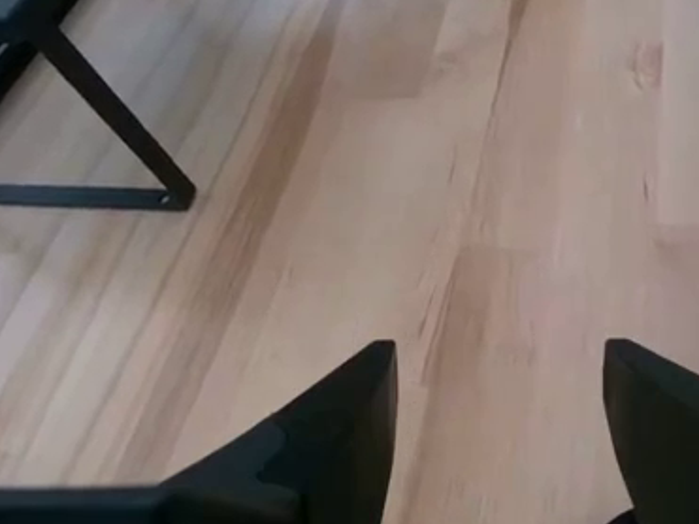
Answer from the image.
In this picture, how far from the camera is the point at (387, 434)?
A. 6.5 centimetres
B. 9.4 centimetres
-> B.
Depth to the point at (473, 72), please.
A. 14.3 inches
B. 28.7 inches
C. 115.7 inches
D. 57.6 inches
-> A.
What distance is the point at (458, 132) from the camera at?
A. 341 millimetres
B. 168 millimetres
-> A.
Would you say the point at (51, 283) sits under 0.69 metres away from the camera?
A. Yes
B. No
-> A.
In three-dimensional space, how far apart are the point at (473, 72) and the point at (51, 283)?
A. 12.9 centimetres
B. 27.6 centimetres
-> B.
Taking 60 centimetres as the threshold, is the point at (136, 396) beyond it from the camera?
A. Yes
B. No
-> B.
